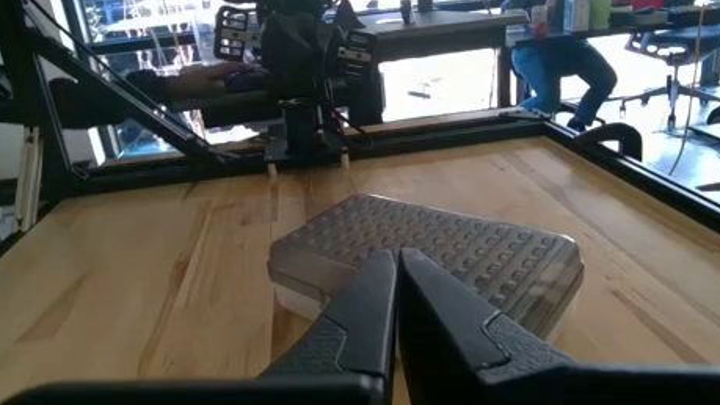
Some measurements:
Q1. How much is the distance from the surface at (58,349) to the surface at (435,176)?
A1. Just about 45.3 centimetres.

Q2. Report the point-to-point distance between the surface at (215,175) and the surface at (25,21).
A2. Around 31.5 centimetres, point to point.

Q3. Which of the surface at (435,176) and the surface at (58,349) is at the greater distance from the camera?
A3. Farther: the surface at (435,176)

Q4. I'm trying to tell which is farther from the camera, the surface at (375,353) or the surface at (654,308).
A4. It would be the surface at (654,308).

Q5. I want to know how far the surface at (579,5) is from the camera.
A5. Somewhere near 263.1 centimetres.

Q6. What is the distance between the camera and the surface at (215,175)?
A6. That's 73.6 centimetres.

Q7. I want to know how far the surface at (25,21) is from the camera.
A7. Looks like 63.6 centimetres.

Q8. So how far is the surface at (654,308) from the surface at (375,353)?
A8. ~38.7 centimetres

